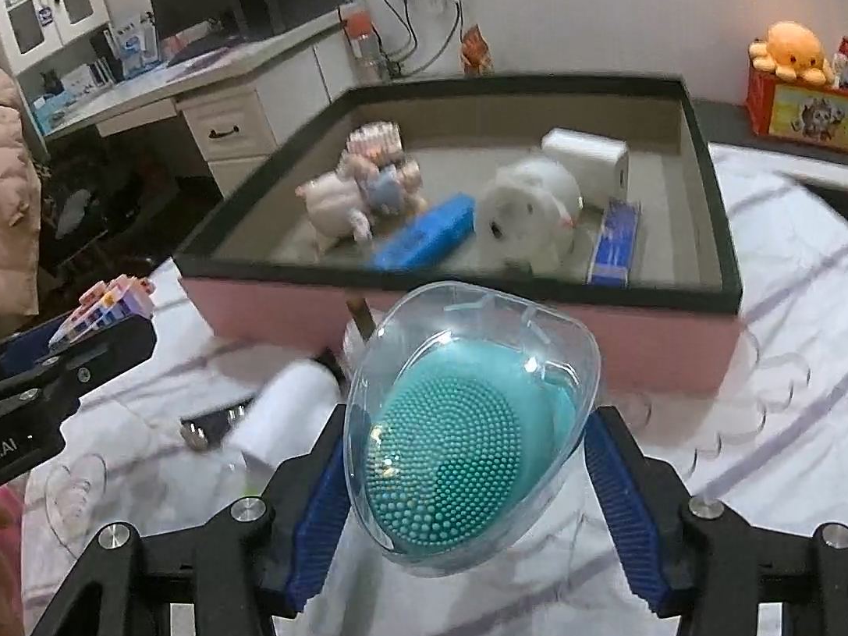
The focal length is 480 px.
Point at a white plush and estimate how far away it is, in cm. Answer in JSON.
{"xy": [530, 214], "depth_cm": 22.5}
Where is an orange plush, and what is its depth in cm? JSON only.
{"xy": [791, 51], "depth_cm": 77.7}
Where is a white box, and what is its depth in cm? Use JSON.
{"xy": [584, 156], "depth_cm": 26.5}
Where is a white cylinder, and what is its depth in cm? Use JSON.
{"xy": [288, 410], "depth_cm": 16.7}
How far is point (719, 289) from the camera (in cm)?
15.4
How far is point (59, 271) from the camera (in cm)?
143.0
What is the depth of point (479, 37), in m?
1.105
